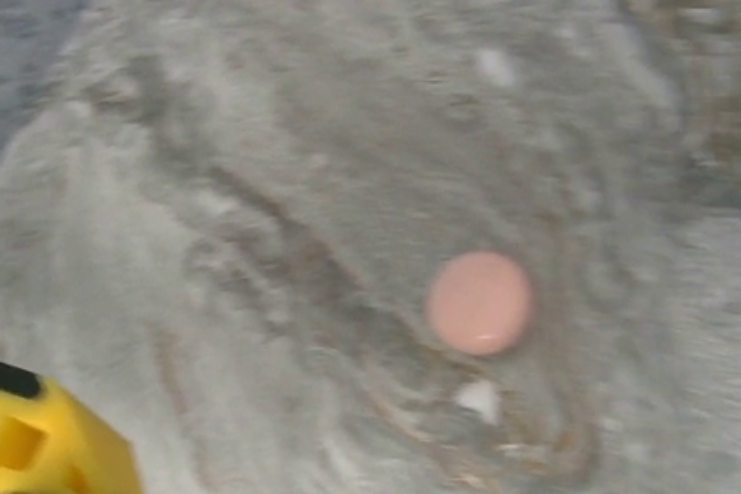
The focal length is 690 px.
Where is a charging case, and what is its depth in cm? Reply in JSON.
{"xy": [479, 302], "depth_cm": 31.1}
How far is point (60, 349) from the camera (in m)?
0.512
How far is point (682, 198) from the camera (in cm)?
29.5
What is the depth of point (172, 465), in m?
0.415
